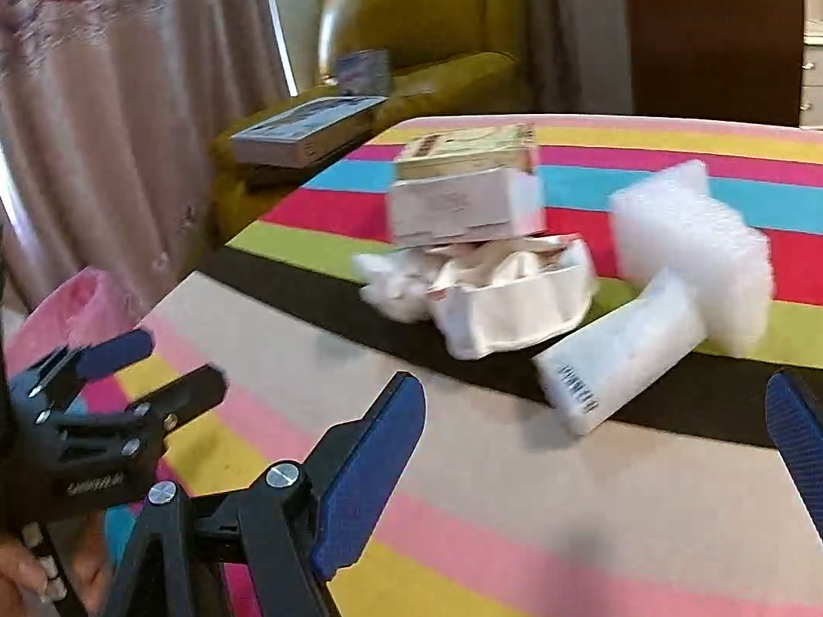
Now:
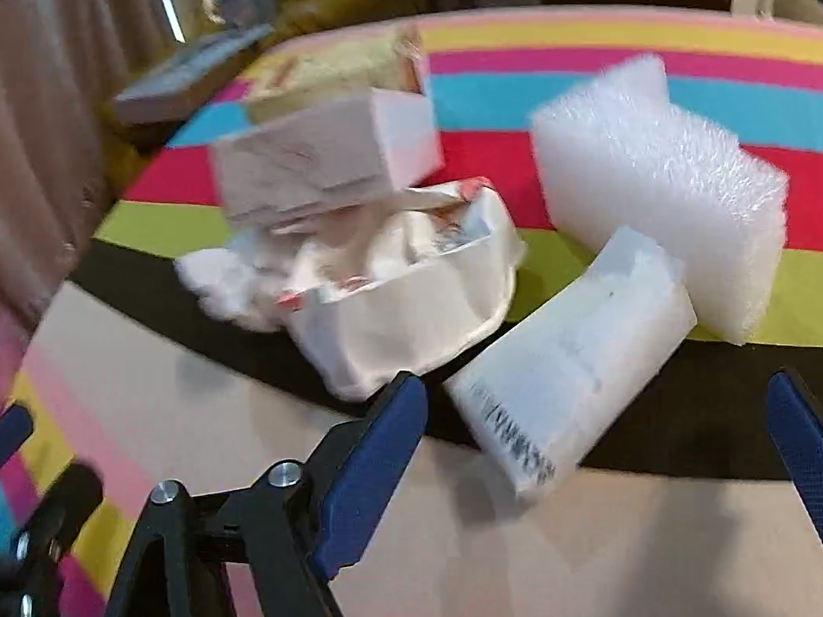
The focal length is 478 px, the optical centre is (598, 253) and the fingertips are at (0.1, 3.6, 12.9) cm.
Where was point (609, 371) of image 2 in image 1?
[641, 349]
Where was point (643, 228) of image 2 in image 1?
[675, 269]
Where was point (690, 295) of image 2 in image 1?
[701, 313]
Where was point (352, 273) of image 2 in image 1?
[480, 283]
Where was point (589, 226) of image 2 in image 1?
[643, 275]
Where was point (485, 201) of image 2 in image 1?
[575, 247]
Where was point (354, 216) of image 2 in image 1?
[484, 249]
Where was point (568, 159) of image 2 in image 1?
[634, 231]
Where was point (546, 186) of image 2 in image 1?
[617, 248]
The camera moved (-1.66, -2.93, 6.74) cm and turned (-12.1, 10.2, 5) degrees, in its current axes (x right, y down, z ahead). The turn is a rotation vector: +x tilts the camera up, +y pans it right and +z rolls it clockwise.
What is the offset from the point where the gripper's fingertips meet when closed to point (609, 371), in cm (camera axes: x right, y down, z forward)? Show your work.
Same point in image 1: (641, 349)
Lens distortion: small
Without the rotation = (641, 349) rotated by (12.1, -10.2, -5) degrees = (559, 246)
Disparity in y = 246 − 371 = -125 px
Pixels from centre = 246 − 253 = -7 px
Depth = (focal length × move down − pixels from centre × move ahead) ÷ disparity = (478 × (-2.93) − (-7) × 6.74) ÷ (-125) = (-1400.54 − (-47.18)) ÷ (-125) = -1353.36 ÷ (-125) = 10.8 cm
Right of the camera = (x − centre x) × depth ÷ focal length = (609 − 598) × 10.8 ÷ 478 = 0.2 cm
Down from the camera = (y − centre y) × depth ÷ focal length = (371 − 253) × 10.8 ÷ 478 = 2.7 cm
From the fingertips = (right, down, depth) − fingertips = (0.2, 2.7, 10.8) − (0.1, 3.6, 12.9) = (0.1, -0.9, -2.1) cm
Between the fingers? maybe
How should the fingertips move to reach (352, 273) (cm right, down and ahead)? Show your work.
Same point in image 1: (480, 283)
Lens distortion: large, but it mostly cancels out here
Without the rotation = (480, 283) rotated by (12.1, -10.2, -5) degrees = (382, 195)
Disparity in y = 195 − 273 = -78 px
Pixels from centre = 195 − 253 = -58 px
Depth = (focal length × move down − pixels from centre × move ahead) ÷ disparity = (478 × (-2.93) − (-58) × 6.74) ÷ (-78) = (-1400.54 − (-390.92)) ÷ (-78) = -1009.62 ÷ (-78) = 12.9 cm
Right of the camera ≈ -7.4 cm
Down from the camera ≈ 0.6 cm
From the fingertips = (right, down, depth) − fingertips = (-7.4, 0.6, 12.9) − (0.1, 3.6, 12.9) = (-7.5, -3.0, 0.0) cm
Between the fingers? no
